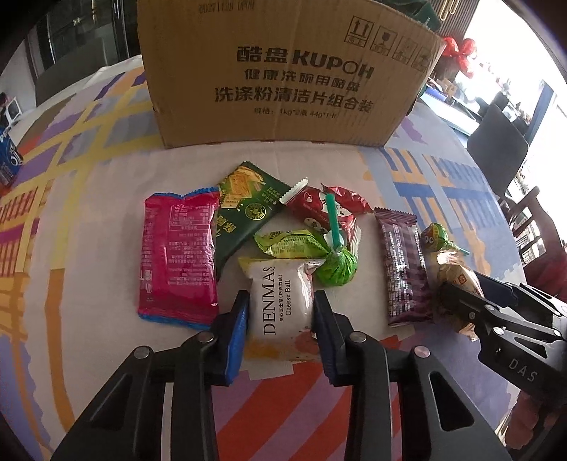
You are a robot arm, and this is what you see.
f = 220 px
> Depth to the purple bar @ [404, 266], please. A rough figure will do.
I'd estimate 14 centimeters.
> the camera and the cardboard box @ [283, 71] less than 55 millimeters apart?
Nope
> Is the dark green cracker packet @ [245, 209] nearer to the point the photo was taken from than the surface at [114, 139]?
Yep
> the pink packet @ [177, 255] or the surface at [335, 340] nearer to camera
The surface at [335, 340], it seems.
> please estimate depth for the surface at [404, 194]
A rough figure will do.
Its depth is about 19 centimeters.
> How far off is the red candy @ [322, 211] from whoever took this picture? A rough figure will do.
About 14 centimeters from the camera.
